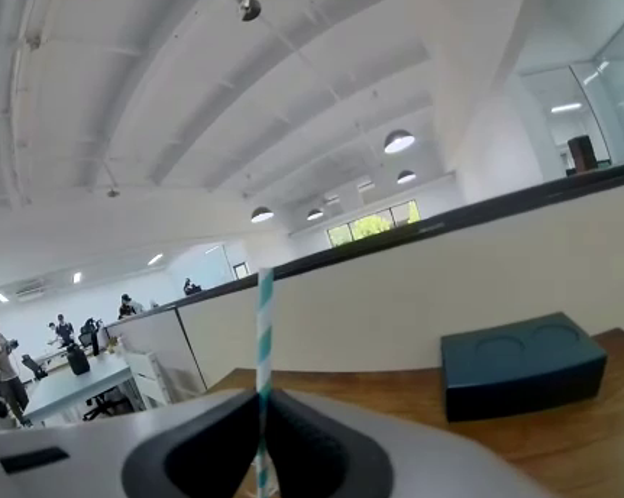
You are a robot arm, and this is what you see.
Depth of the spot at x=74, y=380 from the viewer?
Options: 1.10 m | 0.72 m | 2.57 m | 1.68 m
0.72 m
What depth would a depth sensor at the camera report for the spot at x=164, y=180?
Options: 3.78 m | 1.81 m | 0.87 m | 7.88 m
3.78 m
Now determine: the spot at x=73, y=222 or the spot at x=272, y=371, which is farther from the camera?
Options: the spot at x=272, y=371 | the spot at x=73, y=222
the spot at x=73, y=222
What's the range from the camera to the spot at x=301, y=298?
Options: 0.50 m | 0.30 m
0.50 m
